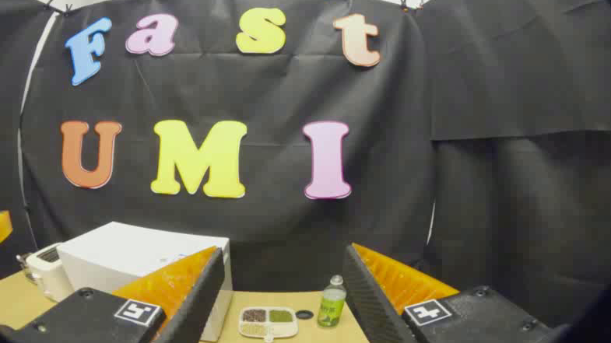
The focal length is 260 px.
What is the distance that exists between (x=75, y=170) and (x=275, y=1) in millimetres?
1194

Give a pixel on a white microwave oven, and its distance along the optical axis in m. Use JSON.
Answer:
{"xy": [142, 267], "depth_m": 0.422}

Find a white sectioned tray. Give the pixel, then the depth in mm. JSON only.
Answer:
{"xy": [268, 323], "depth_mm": 570}

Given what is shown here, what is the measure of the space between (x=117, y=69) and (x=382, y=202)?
1.21m

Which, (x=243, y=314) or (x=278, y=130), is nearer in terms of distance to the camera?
(x=243, y=314)

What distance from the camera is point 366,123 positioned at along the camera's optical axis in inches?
35.01

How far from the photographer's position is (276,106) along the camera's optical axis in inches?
34.29

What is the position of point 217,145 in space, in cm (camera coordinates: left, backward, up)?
(31.4, -84.9, 10.5)

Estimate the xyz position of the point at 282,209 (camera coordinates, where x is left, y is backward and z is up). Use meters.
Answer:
(0.081, -0.878, -0.155)

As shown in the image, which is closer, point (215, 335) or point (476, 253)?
point (215, 335)

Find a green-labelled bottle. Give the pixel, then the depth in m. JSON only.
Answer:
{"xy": [331, 303], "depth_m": 0.536}

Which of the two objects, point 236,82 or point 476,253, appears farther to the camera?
point 236,82

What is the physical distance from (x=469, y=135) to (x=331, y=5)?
84.8 cm

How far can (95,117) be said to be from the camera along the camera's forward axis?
69.9cm

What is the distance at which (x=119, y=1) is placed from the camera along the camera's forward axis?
0.63 m

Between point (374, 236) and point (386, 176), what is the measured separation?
0.26m

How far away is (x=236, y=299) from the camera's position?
0.69 meters

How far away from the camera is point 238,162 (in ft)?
2.83

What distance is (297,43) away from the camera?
0.86m

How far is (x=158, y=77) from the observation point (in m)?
0.77
